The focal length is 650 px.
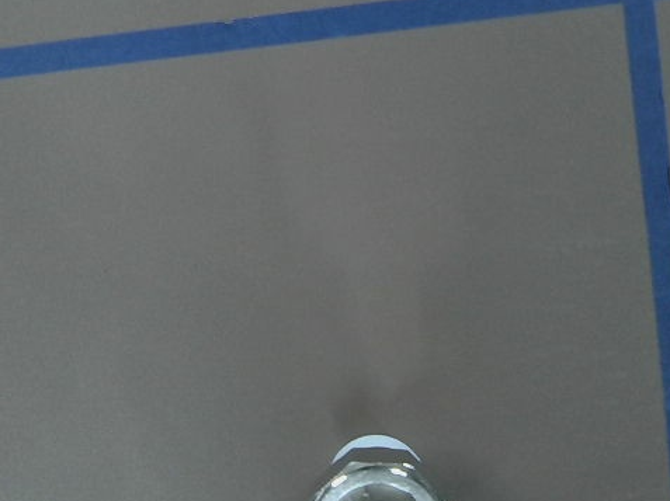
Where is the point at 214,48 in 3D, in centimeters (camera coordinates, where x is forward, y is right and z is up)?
(21.4, -4.0, 6.7)

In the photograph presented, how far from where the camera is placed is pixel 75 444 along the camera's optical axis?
0.739ft

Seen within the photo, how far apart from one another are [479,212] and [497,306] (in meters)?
0.03

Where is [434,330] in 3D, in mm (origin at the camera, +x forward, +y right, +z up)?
(217, 33, -27)

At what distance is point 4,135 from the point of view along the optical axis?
21.9 centimetres

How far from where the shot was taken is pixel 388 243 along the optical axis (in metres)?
0.22

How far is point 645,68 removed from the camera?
8.21 inches

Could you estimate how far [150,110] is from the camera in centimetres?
21.6

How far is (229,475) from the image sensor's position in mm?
224

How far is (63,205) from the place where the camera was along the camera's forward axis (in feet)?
0.72

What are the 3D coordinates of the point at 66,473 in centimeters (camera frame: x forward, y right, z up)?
(22.6, -9.1, -7.6)

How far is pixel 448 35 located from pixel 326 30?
4.0 centimetres

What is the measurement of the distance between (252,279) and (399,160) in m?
0.06

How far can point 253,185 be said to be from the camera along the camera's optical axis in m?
0.22

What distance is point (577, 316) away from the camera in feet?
0.70

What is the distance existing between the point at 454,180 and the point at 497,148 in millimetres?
18

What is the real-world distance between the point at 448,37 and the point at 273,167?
7.2 centimetres
